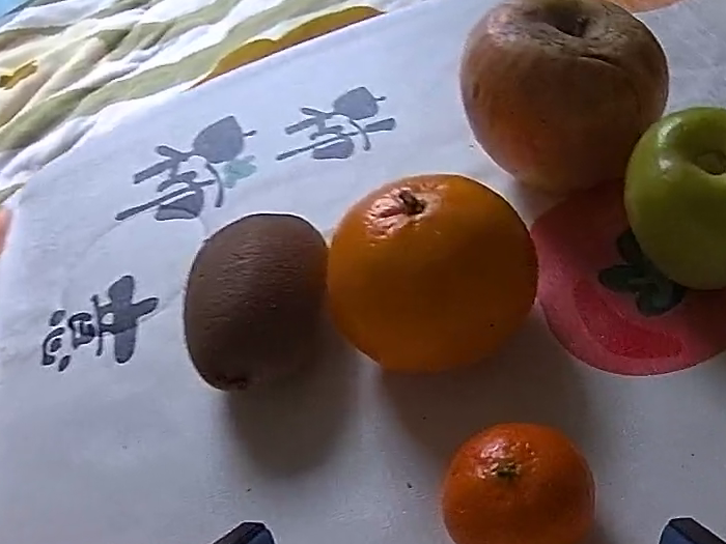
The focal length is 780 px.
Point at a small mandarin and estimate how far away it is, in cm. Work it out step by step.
Location: (518, 494)
Edge pixels: (440, 498), (594, 498)
Apparent span = 594 − 440 = 154 px
Real span ≈ 3.7 cm
Depth = focal length × real span ÷ apparent span = 780 × 3.7 ÷ 154 = 18.7 cm
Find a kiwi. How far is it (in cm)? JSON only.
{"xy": [255, 297], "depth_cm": 22.3}
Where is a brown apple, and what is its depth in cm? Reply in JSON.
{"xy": [564, 88], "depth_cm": 22.4}
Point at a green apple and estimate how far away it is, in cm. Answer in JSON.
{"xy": [709, 209], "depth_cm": 20.0}
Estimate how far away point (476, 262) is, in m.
0.206
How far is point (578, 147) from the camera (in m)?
0.235
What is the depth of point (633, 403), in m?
0.214
